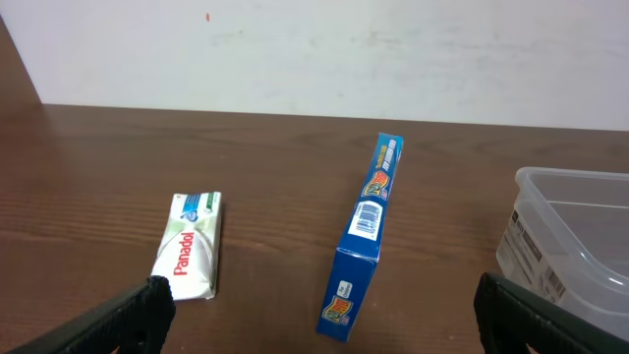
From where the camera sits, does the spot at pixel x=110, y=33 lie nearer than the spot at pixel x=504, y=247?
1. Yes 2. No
2. No
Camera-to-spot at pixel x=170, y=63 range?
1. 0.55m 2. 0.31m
1. 0.55m
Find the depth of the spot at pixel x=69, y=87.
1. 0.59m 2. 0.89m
1. 0.59m
